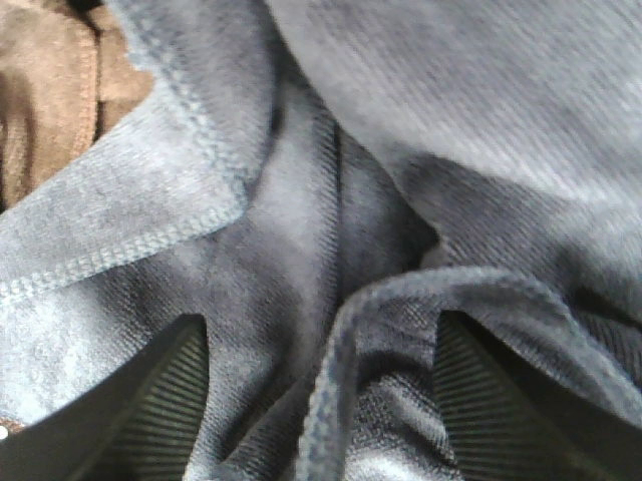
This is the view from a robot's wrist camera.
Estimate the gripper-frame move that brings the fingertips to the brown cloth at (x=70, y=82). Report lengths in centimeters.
Left: 7.5 centimeters / up: 5.7 centimeters / forward: 5.6 centimeters
